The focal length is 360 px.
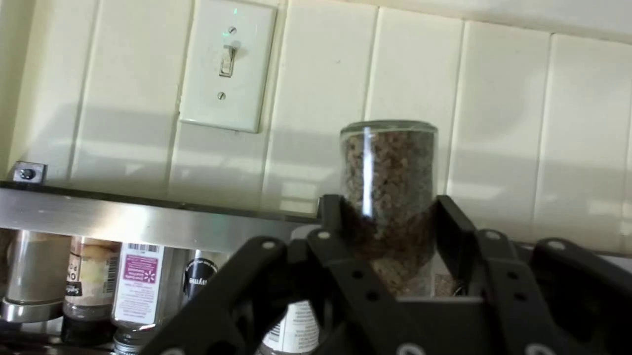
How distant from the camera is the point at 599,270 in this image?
105 mm

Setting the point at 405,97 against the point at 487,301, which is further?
the point at 405,97

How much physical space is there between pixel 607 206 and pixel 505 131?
4.60 inches

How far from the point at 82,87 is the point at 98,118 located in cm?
3.1

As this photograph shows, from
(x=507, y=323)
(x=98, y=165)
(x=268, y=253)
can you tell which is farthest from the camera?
(x=98, y=165)

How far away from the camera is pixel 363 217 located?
149mm

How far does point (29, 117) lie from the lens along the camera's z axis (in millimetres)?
316

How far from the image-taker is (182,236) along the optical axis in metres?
0.233

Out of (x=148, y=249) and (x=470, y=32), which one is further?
(x=470, y=32)

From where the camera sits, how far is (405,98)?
330mm

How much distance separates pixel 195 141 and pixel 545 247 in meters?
0.279

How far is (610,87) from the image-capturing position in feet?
1.111

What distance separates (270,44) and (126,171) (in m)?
0.169

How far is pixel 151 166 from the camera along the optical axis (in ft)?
1.047

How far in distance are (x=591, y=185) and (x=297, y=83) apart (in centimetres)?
28.6

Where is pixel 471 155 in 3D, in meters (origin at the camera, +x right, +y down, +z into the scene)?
(0.139, -0.021, 0.330)

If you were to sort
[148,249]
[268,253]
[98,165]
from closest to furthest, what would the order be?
[268,253]
[148,249]
[98,165]

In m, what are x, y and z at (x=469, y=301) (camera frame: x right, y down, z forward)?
(0.040, 0.033, 0.096)

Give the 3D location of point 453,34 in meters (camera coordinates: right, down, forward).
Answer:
(0.124, -0.133, 0.334)

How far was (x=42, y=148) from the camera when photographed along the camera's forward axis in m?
0.316

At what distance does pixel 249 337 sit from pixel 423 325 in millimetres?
47

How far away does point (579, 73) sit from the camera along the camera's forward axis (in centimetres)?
33.8
